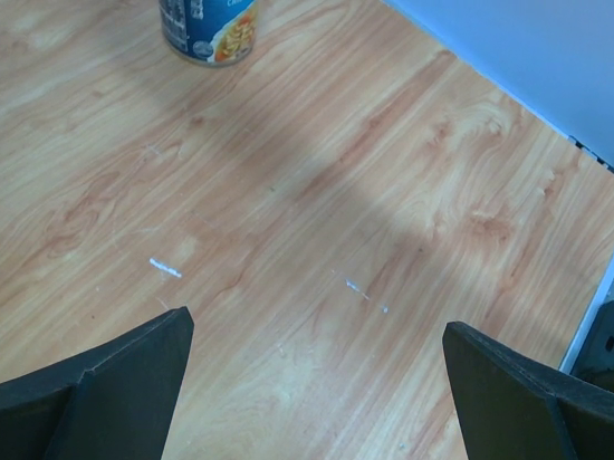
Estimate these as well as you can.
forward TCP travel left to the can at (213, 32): 0.301 m.
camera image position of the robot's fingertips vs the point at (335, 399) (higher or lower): Higher.
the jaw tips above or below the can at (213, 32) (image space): Below.
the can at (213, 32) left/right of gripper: Left.
